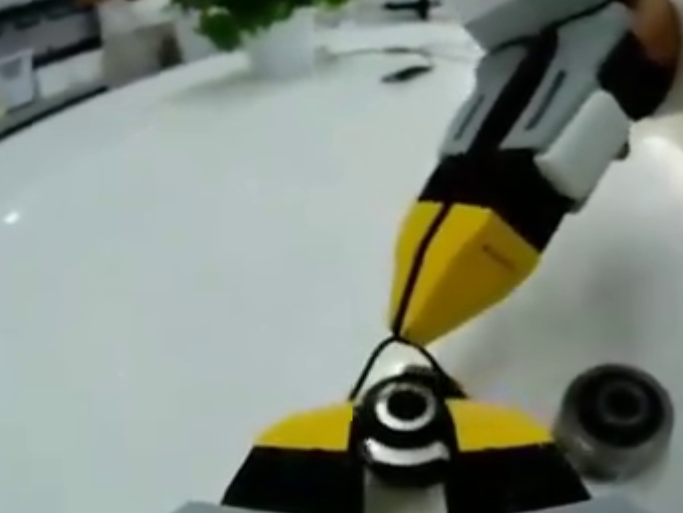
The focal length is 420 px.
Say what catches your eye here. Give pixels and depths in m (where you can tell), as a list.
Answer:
- thin black rubber ring (383,361)
- wheel (405,419): 0.129 m

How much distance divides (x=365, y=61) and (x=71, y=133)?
23.55 inches

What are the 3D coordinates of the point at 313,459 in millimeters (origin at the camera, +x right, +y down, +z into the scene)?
(-7, 44, 85)

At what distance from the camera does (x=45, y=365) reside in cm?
18.1

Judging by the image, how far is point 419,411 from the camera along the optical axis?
5.09 inches

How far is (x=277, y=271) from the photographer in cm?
23.5

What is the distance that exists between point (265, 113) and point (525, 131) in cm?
45.7

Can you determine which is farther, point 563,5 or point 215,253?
point 215,253

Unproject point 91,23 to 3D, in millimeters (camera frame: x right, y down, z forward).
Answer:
(-1681, -1413, 2080)

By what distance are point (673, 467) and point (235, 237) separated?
0.264m

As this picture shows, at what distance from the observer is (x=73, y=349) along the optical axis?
0.629 feet

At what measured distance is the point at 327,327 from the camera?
0.195m

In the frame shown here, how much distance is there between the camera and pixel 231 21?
0.661 meters

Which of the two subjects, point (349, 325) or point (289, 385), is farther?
point (349, 325)

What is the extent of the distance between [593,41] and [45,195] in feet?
1.648

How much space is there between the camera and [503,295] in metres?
0.126

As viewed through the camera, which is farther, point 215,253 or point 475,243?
point 215,253

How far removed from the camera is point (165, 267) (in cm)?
24.9
